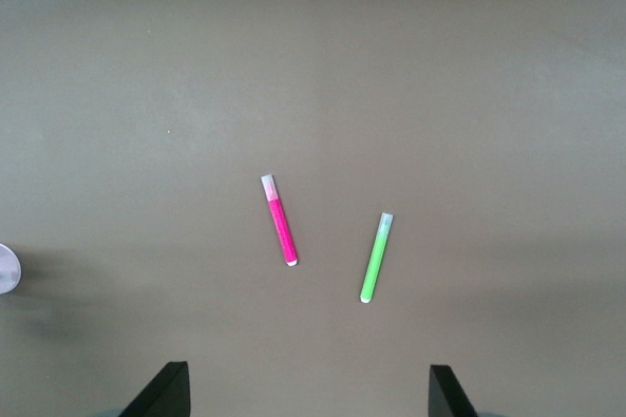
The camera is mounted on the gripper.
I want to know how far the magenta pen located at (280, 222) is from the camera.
575 millimetres

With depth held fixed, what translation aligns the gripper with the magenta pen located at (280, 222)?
left: 70 millimetres, then up: 18 millimetres

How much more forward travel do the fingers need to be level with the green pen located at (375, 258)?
409 millimetres

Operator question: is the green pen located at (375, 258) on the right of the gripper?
yes

